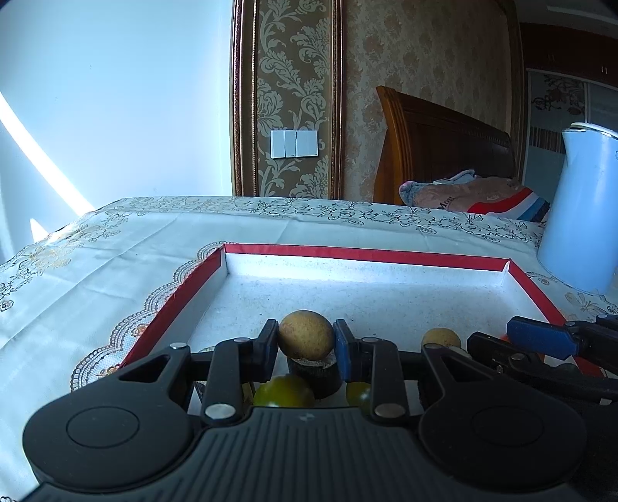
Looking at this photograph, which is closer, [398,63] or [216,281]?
[216,281]

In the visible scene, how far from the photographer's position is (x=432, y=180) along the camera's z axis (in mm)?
1224

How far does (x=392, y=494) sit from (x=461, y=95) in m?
1.978

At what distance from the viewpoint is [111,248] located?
0.356 m

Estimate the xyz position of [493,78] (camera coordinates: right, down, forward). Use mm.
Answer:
(1495, -1415, 1604)

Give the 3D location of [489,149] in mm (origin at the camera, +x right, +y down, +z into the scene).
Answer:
(1271, -744, 1609)

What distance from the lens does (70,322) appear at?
0.208 m

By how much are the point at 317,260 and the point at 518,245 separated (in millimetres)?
371

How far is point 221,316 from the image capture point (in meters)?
0.236

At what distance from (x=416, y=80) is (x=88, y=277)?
1.494 m

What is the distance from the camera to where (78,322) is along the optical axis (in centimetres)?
20.9

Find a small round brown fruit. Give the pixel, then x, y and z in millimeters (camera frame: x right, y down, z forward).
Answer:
(305,332), at (0, 37, 138)

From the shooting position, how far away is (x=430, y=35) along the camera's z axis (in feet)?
3.615

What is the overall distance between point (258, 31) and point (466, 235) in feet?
2.619

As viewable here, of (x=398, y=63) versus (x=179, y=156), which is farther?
(x=398, y=63)

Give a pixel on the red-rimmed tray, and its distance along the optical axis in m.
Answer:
(363, 253), 0.281 m

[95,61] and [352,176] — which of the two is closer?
[95,61]

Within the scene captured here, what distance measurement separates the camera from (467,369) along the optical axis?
78 millimetres

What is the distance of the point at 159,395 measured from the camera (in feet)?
0.199
